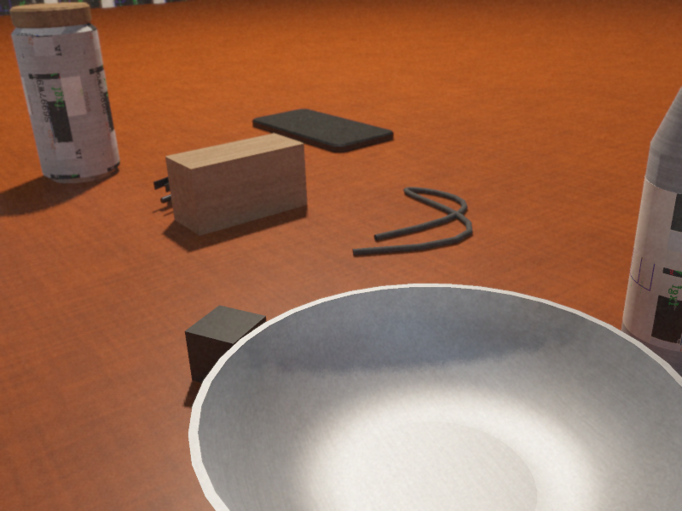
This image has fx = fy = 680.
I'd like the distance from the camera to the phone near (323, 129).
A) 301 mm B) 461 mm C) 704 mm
C

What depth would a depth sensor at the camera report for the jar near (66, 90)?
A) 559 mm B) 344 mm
A

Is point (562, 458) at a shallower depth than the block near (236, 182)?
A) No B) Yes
B

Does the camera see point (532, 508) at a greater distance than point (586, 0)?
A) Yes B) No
B

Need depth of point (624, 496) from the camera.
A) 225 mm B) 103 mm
A

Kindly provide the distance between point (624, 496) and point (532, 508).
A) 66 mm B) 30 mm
B

